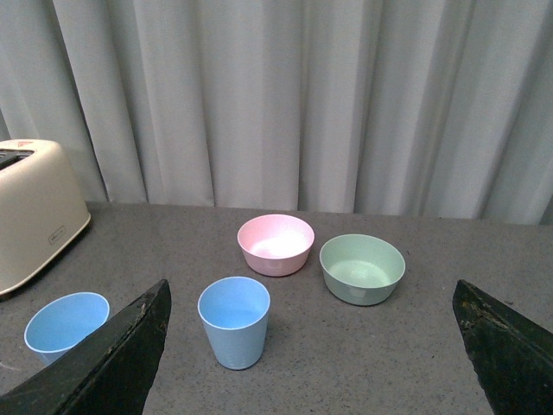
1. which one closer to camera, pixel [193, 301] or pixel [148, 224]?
pixel [193, 301]
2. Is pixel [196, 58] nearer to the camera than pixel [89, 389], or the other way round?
pixel [89, 389]
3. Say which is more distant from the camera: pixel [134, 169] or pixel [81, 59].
pixel [134, 169]
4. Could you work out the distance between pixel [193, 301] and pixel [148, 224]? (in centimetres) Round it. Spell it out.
twenty-three centimetres
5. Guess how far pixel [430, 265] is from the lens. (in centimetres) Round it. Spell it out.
fifty-four centimetres
